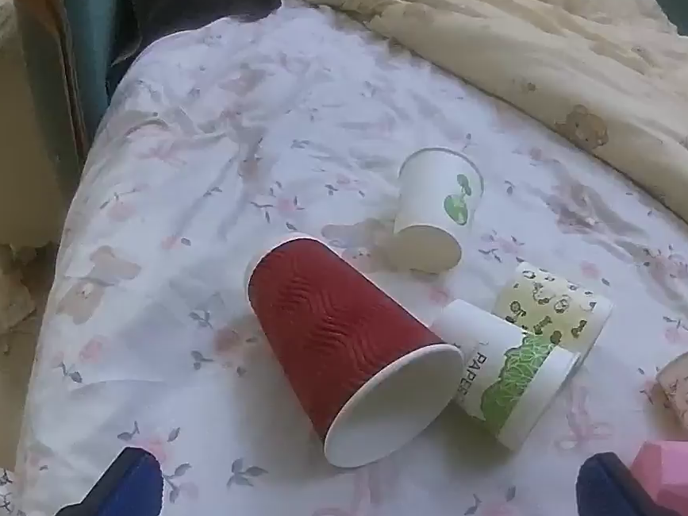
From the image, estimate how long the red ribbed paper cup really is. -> At full length, the red ribbed paper cup measures close to 134 mm.
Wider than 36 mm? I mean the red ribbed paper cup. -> yes
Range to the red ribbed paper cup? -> The red ribbed paper cup is at a depth of 211 mm.
